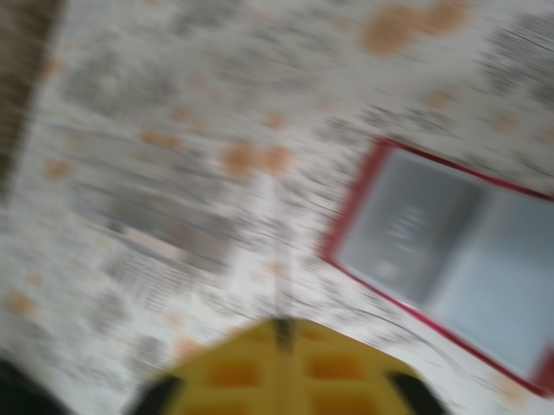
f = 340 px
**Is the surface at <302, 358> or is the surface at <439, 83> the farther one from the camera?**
surface at <439, 83>

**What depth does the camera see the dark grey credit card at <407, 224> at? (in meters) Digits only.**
0.229

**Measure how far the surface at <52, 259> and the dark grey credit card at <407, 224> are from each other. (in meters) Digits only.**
0.475

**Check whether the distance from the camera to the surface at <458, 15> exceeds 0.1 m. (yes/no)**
yes

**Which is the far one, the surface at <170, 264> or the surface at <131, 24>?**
surface at <131, 24>

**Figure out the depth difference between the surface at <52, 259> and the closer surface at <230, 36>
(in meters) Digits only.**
0.097

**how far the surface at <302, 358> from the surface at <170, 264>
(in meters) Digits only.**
0.307

